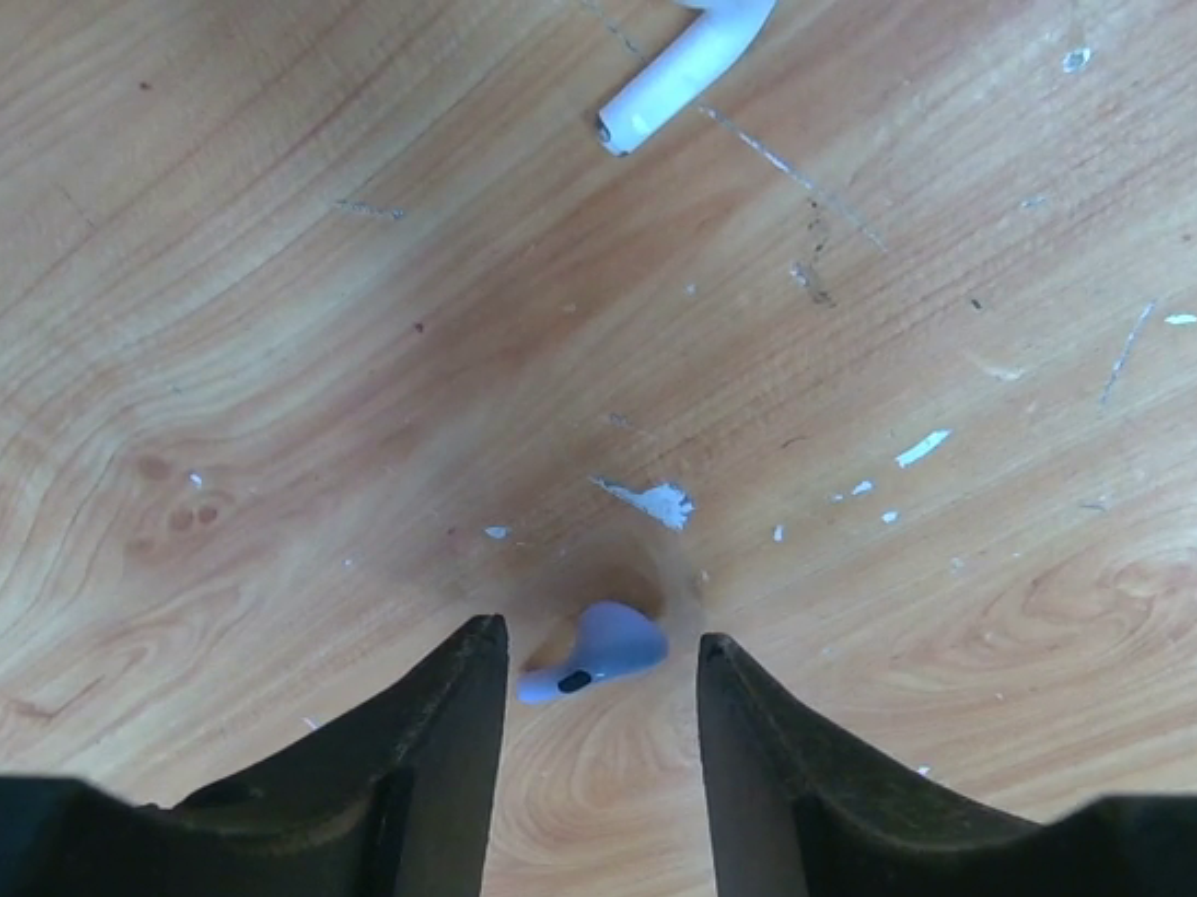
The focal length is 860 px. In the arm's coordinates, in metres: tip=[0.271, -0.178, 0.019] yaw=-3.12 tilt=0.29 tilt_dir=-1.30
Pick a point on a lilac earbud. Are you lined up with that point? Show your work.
Lilac earbud: at (622, 644)
Going straight down, the gripper lands at: (595, 639)
Gap right in the image ~ 0.004 m
Gap up in the image ~ 0.000 m
Image right, in the arm's axes = (cos(yaw), sin(yaw)) = (cos(-3.12), sin(-3.12)) = (-1.000, -0.022)
Image up, in the arm's axes = (-sin(yaw), cos(yaw)) = (0.022, -1.000)
Move = gap right * image right + gap up * image up = 0.004 * (-1.000, -0.022) + 0.000 * (0.022, -1.000) = (-0.004, 0.000) m
Target = tip + move = (0.271, -0.178) + (-0.004, 0.000) = (0.267, -0.178) m
Distance to move = sqrt((-0.004)**2 + 0.000**2) = 0.004 m
Lined up (within 0.02 m)? 0.004 < 0.02, so yes
